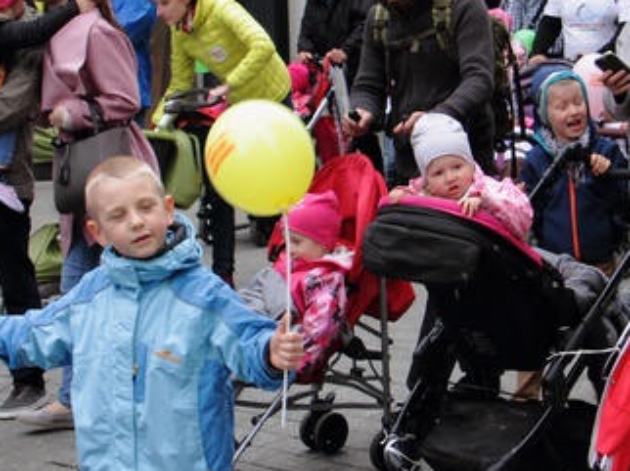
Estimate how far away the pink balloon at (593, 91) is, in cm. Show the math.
Edge pixels: (584, 54), (598, 121)
Actual span ≈ 29.2 cm
Span in pixels = √((598 - 584)² + (121 - 54)²) = 68 px
Focal length ≈ 1500 px
Depth = focal length × actual span / span in pixels = 1500 × 29.2 / 68 = 644.1 cm
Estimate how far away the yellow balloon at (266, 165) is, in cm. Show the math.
Edge pixels: (260, 100), (260, 217)
Actual span ≈ 30.8 cm
Span in pixels = 217 - 100 = 117 px
Depth = focal length × actual span / span in pixels = 1500 × 30.8 / 117 = 394.9 cm
